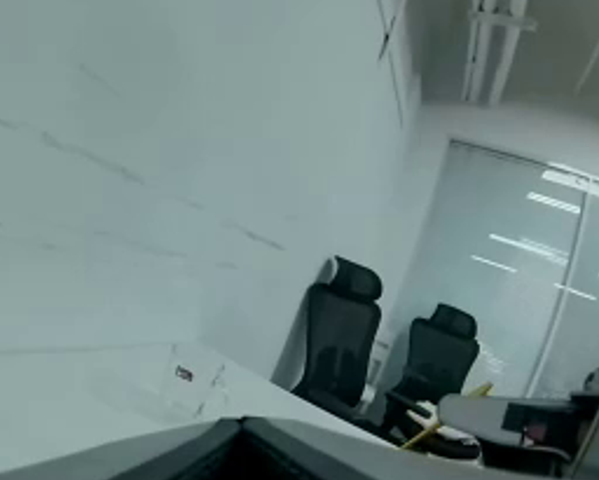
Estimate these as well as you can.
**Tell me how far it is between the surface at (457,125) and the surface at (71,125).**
Around 2.87 m.

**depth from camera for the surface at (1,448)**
Around 0.24 m.

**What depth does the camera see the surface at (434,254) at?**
Around 2.60 m.

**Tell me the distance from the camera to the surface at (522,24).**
Around 1.69 m.

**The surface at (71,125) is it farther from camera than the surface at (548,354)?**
No.

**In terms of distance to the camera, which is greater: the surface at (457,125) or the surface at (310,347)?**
The surface at (457,125).

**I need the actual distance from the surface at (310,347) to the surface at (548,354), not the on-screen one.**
Around 1.91 m.

